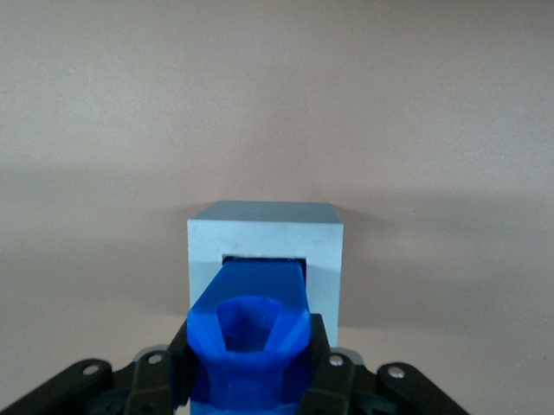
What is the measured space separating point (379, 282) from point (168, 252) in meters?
0.178

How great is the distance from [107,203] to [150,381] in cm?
21.6

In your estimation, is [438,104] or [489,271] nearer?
[438,104]

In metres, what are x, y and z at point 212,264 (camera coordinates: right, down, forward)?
(-0.040, 0.034, 0.197)

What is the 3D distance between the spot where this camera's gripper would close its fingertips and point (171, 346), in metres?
0.047

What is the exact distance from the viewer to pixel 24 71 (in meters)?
0.258

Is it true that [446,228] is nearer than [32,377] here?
Yes

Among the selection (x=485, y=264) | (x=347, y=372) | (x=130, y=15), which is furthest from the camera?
(x=485, y=264)

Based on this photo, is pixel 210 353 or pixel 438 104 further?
pixel 438 104

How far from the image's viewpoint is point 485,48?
9.69 inches

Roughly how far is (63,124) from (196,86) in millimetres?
113

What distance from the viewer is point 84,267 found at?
11.17 inches

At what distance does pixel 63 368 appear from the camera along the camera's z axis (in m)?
0.301

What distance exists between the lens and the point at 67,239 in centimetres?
28.0

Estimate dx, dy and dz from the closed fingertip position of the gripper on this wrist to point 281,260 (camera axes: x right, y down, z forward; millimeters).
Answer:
(10, -22, 45)

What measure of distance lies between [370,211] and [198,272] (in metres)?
0.144

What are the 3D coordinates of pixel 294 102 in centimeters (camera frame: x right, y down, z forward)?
(1.1, -8.1, 25.7)

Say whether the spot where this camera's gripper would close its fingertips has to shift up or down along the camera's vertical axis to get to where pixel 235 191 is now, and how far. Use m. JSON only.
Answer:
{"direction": "up", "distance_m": 0.067}

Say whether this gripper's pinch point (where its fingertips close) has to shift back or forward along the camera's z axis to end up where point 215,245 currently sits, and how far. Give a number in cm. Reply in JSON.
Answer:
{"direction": "forward", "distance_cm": 4.2}

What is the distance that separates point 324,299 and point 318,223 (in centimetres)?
4.8

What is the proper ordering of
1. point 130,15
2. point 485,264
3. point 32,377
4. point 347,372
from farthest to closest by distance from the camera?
point 32,377 > point 485,264 > point 130,15 > point 347,372

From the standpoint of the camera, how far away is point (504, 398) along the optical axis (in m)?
0.292

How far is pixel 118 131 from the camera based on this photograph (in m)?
0.264

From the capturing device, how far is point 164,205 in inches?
10.74

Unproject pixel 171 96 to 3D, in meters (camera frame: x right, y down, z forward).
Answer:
(-0.085, -0.087, 0.258)

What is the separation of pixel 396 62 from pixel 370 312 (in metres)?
0.202

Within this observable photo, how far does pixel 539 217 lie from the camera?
10.45 inches
